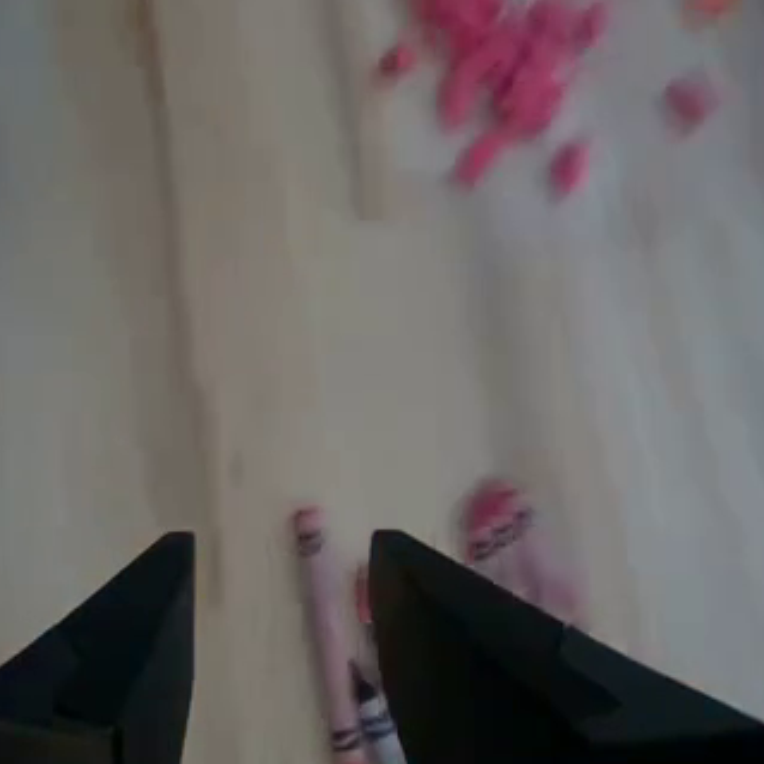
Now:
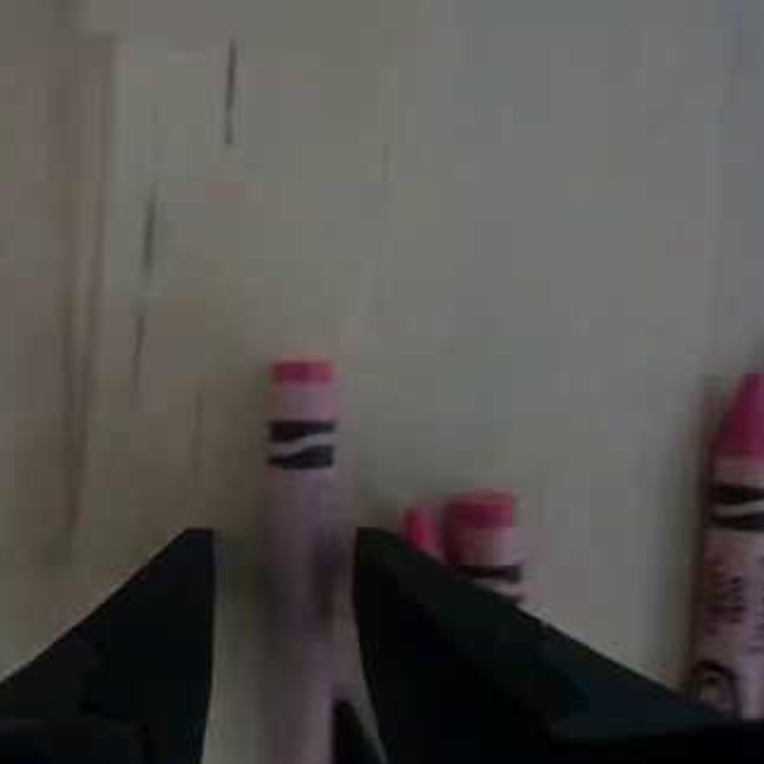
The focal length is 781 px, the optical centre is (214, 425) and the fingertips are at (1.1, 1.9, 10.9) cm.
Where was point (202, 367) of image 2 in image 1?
[267, 514]
